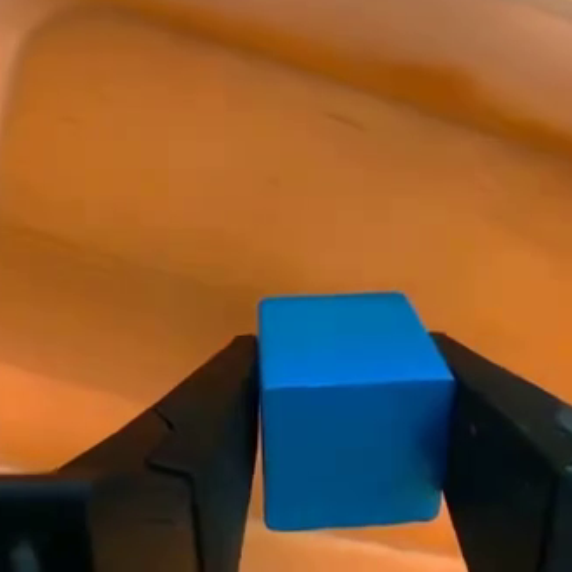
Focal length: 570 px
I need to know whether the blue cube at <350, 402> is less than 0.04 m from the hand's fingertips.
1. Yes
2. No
1
